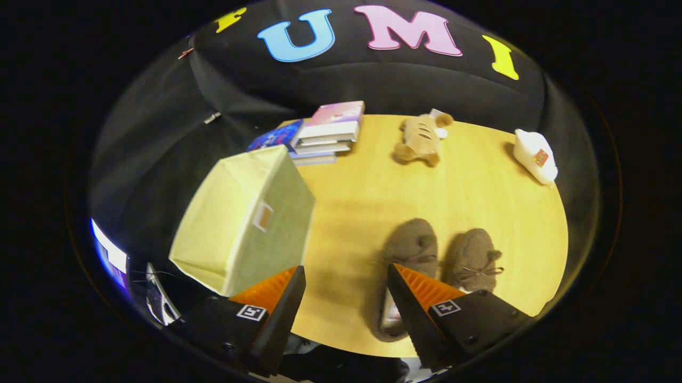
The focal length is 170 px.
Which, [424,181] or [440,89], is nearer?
[424,181]

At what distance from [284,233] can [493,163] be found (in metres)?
0.557

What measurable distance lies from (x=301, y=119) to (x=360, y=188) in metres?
0.402

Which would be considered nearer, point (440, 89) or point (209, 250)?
point (209, 250)

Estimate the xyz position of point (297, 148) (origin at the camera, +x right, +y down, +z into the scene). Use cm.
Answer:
(-14.1, -16.3, 46.8)

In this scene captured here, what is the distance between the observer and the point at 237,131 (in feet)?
2.825

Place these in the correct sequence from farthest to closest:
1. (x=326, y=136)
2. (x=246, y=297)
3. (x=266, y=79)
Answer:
(x=266, y=79)
(x=326, y=136)
(x=246, y=297)

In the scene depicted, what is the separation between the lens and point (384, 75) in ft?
1.634

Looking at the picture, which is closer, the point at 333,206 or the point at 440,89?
the point at 333,206

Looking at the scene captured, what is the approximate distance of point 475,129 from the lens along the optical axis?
463mm

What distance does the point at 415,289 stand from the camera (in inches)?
3.65

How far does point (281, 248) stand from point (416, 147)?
378 mm

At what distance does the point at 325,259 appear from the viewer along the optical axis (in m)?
0.320

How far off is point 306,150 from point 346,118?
15.5 cm

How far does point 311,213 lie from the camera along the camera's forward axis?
0.388 m

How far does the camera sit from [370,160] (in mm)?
465

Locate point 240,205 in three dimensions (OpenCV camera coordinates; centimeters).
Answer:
(-27.3, 2.1, 39.1)

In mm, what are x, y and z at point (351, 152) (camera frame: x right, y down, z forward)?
(13, -155, 504)

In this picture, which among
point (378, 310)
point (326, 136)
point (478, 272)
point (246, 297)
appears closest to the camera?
point (246, 297)

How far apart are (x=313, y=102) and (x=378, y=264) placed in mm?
806

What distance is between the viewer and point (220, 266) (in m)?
0.293

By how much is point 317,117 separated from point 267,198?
402 mm

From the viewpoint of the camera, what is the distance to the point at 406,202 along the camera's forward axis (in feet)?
1.162
